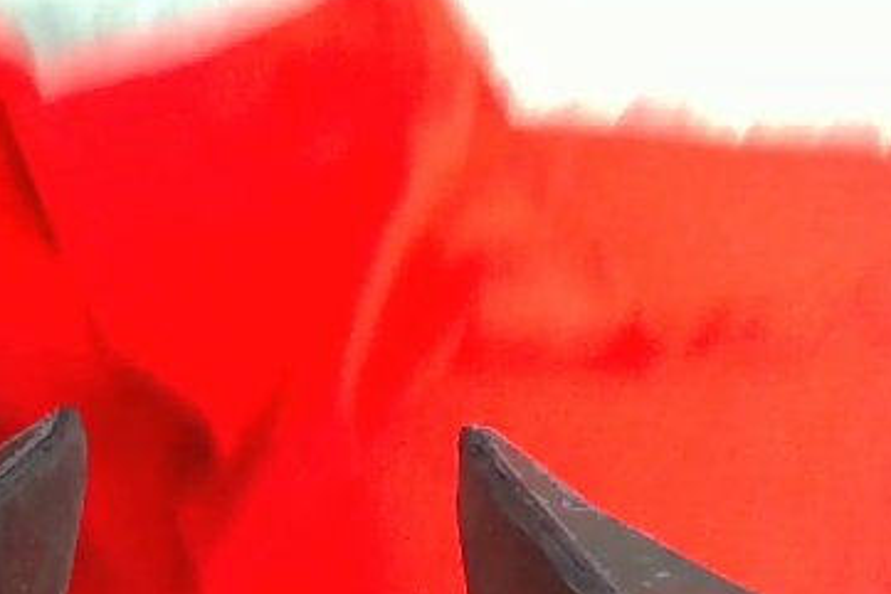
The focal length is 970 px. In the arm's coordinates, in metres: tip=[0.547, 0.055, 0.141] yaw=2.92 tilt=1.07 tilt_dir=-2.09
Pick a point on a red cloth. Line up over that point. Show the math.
Red cloth: pixel (280, 247)
Going straight down, the gripper lands at: (74, 438)
Error right in the picture ≈ 0.056 m
Error up in the picture ≈ 0.056 m
Picture right, in the arm's axes = (cos(yaw), sin(yaw)) = (cos(2.92), sin(2.92)) = (-0.976, 0.220)
Picture up, in the arm's axes = (-sin(yaw), cos(yaw)) = (-0.220, -0.976)
Move = error right · picture right + error up · picture up = 0.056 · (-0.976, 0.220) + 0.056 · (-0.220, -0.976) = (-0.067, -0.042) m
Goal = tip + move = (0.547, 0.055) + (-0.067, -0.042) = (0.480, 0.013) m
Distance to move = √((-0.067)² + (-0.042)²) = 0.079 m
Already lined up (within 0.02 m)? 0.079 ≥ 0.02, so no
